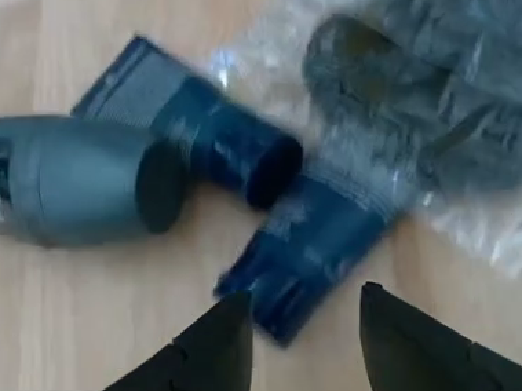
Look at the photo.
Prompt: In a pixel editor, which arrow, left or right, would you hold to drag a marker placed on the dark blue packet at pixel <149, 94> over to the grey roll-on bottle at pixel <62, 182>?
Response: Left.

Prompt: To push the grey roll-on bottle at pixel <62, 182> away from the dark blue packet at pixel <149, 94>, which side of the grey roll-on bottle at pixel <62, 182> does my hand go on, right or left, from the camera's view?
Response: Right.

